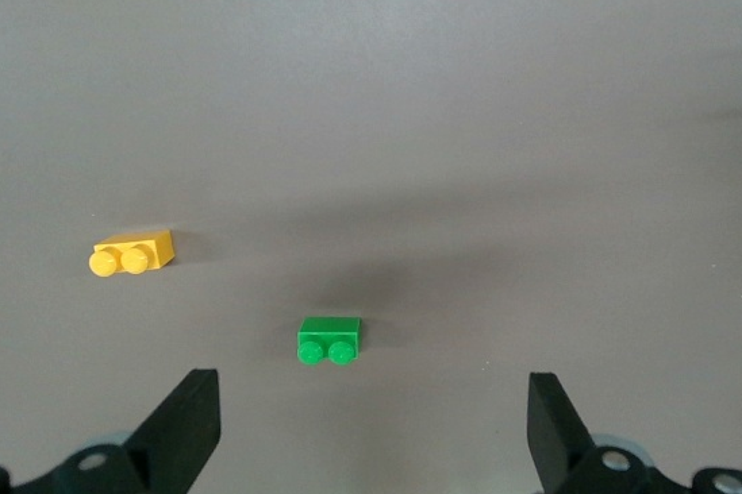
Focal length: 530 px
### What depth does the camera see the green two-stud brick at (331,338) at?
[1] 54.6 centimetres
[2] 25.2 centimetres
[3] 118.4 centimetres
[1] 54.6 centimetres

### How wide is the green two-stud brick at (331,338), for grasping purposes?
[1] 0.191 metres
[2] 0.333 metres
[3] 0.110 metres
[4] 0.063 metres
[4] 0.063 metres

